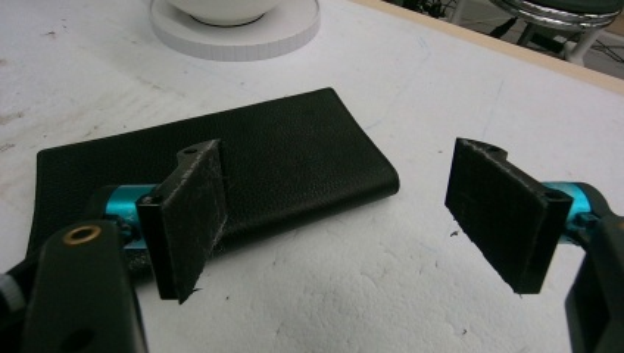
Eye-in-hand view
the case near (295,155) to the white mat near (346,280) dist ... 76 mm
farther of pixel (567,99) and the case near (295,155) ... Pixel (567,99)
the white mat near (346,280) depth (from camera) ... 163 mm
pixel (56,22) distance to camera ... 299 mm
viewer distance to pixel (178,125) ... 200 mm
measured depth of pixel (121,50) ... 278 mm
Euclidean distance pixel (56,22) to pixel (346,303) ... 360 mm
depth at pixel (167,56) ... 278 mm
